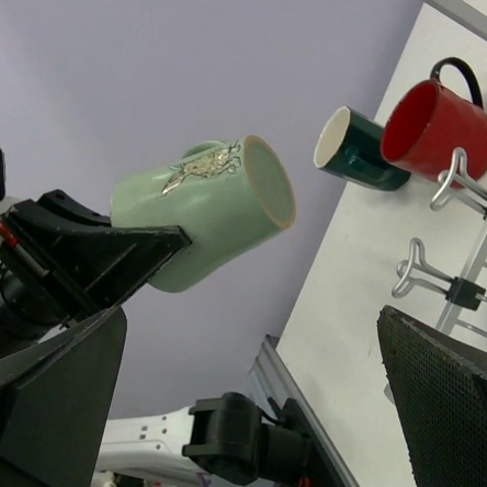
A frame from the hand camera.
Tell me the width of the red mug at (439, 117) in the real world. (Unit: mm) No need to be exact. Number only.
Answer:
116
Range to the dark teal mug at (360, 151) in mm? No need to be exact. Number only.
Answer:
517
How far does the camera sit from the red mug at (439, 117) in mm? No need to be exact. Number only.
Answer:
396
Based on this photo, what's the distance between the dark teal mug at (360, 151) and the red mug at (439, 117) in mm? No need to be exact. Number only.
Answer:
129
